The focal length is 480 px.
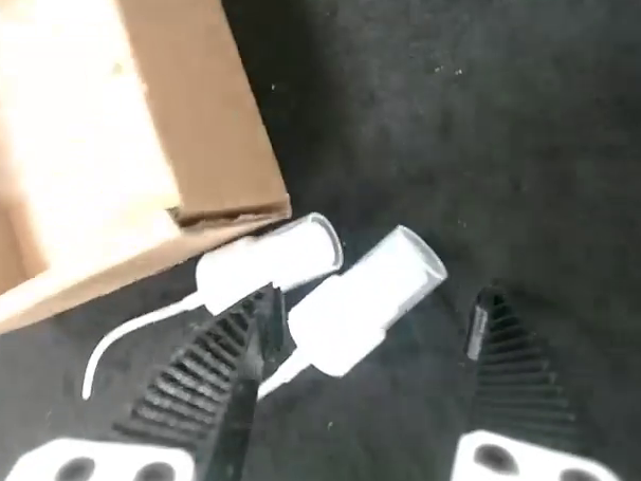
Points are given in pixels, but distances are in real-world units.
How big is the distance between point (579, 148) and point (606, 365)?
5.4 centimetres

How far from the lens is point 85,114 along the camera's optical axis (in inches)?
7.73

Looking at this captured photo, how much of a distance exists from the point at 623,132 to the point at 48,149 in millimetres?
215

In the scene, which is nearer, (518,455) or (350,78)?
(518,455)

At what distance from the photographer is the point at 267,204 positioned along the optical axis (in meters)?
0.14

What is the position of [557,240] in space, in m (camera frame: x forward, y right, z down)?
(0.121, 0.060, 0.000)

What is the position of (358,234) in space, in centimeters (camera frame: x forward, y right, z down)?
(14.8, 1.2, -0.2)

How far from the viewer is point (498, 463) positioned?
3.06 inches

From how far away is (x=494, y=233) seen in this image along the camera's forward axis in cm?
12.9

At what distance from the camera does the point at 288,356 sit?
0.17 metres

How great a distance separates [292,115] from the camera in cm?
15.3

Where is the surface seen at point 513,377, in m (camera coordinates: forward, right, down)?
(0.097, 0.039, 0.028)

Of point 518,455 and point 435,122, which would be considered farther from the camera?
point 435,122

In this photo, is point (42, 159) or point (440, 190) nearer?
point (440, 190)

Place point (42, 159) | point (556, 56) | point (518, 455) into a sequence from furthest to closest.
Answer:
point (42, 159) > point (556, 56) > point (518, 455)

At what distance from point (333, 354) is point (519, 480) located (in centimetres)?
5.9

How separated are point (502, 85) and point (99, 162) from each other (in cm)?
15.6

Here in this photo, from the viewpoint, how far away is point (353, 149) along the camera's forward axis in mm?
145

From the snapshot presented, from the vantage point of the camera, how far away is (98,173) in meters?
0.20

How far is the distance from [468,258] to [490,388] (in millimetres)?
45

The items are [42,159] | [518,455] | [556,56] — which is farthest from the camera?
[42,159]

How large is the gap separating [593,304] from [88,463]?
115mm

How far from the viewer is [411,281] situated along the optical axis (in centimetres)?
12.4
